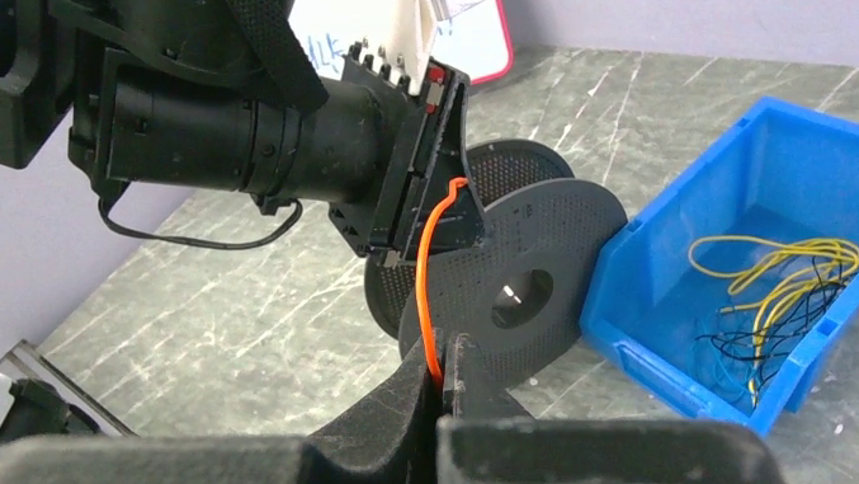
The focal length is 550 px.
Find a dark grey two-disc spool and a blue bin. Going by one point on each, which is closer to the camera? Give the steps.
Dark grey two-disc spool: at (508, 286), depth ≈ 41.4 cm
Blue bin: at (803, 177), depth ≈ 46.3 cm
Depths: 41.4 < 46.3
Closer: dark grey two-disc spool
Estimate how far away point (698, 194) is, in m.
0.44
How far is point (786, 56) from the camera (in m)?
0.64
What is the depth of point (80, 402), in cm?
62.4
